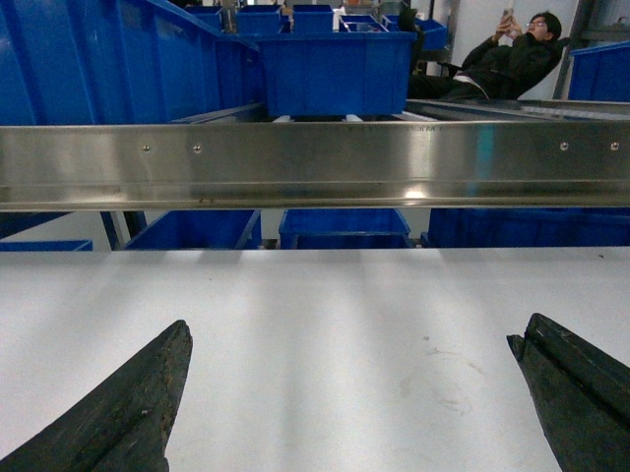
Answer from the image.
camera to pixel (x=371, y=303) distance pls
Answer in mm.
453 millimeters
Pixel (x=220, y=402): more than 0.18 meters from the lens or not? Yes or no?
yes
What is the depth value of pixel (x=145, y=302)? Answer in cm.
45.4 centimeters
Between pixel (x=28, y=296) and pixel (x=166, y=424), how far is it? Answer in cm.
49.3 centimeters
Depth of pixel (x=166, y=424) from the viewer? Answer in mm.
87 millimeters
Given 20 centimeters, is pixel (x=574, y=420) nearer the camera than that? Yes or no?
yes
